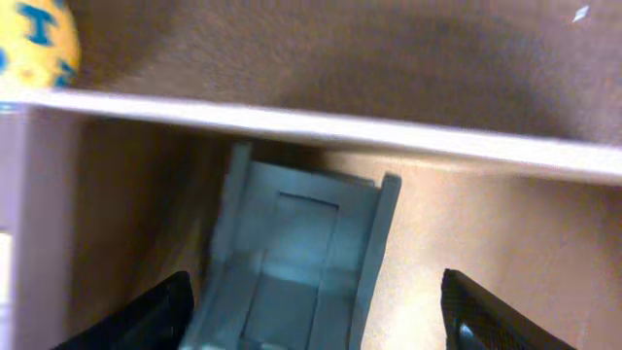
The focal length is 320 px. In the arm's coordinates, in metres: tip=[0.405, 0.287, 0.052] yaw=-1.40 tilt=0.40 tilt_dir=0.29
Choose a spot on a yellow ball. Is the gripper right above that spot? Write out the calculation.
Yellow ball: at (40, 47)
Going straight down, the gripper lands at: (307, 289)
Offset right in the picture ≈ -0.104 m
Offset up in the picture ≈ 0.082 m
Picture right, in the arm's axes = (cos(yaw), sin(yaw)) = (cos(-1.40), sin(-1.40)) = (0.170, -0.985)
Picture up, in the arm's axes = (-sin(yaw), cos(yaw)) = (0.985, 0.170)
Move = offset right × picture right + offset up × picture up = -0.104 × (0.170, -0.985) + 0.082 × (0.985, 0.170) = (0.063, 0.116) m
Goal = tip + move = (0.405, 0.287) + (0.063, 0.116) = (0.468, 0.403) m
Length of the move = √(0.063² + 0.116²) = 0.132 m
Lined up (within 0.02 m)? 0.132 ≥ 0.02, so no
